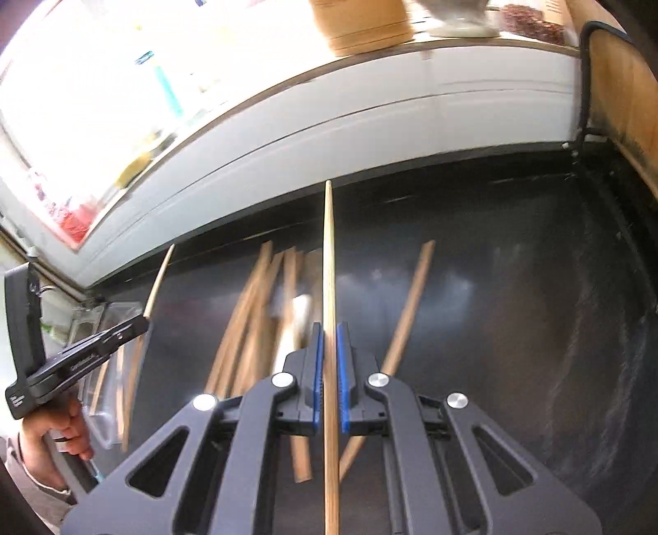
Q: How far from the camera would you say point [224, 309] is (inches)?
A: 10.8 inches
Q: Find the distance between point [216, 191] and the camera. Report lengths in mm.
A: 282 millimeters
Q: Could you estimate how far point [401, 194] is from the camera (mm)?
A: 260 millimeters
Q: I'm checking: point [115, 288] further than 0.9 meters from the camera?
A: Nope
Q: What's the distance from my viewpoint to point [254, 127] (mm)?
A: 212 millimeters
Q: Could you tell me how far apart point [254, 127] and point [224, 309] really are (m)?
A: 0.201 meters
